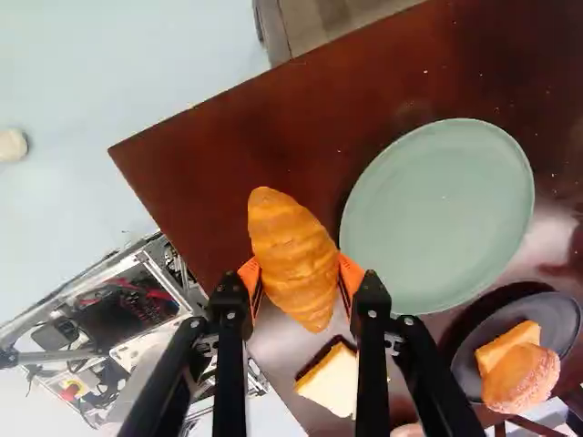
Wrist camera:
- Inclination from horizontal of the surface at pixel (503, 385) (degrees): 84
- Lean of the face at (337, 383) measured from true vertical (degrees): 89
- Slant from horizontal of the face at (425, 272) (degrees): 2
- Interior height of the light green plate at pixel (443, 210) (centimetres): 1.3
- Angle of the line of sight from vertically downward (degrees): 17
